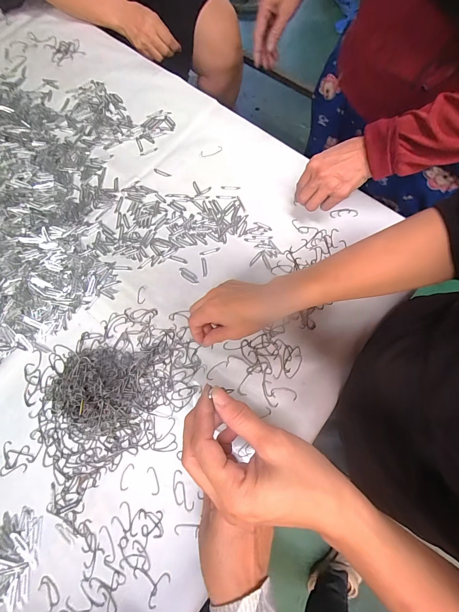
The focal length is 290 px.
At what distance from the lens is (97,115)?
1.830 feet

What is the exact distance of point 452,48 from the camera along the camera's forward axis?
351 millimetres

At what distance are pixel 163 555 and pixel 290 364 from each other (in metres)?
0.288

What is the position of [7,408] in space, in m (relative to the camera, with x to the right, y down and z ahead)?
(-0.318, 0.147, 0.413)

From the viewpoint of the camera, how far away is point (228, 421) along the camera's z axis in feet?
0.680

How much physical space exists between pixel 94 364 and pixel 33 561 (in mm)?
248

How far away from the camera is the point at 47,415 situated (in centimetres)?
40.9

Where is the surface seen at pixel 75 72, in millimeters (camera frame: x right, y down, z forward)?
(-315, -478, 591)

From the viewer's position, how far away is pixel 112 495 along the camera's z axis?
0.377 m

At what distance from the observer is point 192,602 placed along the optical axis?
0.342m

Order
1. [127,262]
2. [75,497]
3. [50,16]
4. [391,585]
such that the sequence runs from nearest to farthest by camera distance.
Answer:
[391,585]
[75,497]
[127,262]
[50,16]

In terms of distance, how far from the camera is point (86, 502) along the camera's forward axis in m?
0.377

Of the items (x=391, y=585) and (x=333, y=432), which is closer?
(x=391, y=585)

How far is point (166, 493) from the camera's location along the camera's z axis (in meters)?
0.376

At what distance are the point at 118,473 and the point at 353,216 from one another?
1.716ft

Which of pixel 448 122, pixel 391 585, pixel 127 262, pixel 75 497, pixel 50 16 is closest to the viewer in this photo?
pixel 391 585

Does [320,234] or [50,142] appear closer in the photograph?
[320,234]

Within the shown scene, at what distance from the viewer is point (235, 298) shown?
0.333 metres

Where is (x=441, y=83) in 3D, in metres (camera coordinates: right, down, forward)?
(0.283, -0.296, 0.384)

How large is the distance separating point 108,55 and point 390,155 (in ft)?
2.034

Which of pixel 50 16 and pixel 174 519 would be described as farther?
pixel 50 16

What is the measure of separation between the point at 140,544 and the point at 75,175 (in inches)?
22.87

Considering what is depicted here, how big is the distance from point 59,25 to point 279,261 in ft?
2.393
